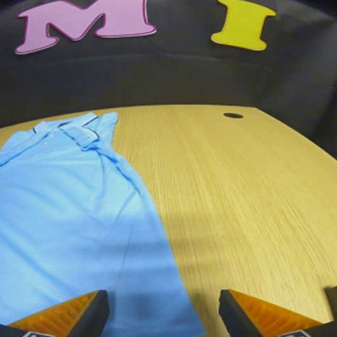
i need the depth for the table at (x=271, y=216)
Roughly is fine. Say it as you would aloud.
twenty-three centimetres

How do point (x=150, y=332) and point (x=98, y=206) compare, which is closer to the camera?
point (x=150, y=332)

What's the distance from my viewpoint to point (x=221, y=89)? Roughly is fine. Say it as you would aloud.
sixty-three centimetres

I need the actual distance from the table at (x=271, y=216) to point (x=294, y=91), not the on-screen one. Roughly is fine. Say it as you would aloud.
sixty-three centimetres

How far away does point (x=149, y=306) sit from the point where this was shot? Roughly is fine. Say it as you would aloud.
thirteen centimetres

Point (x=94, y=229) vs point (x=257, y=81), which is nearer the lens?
point (x=94, y=229)

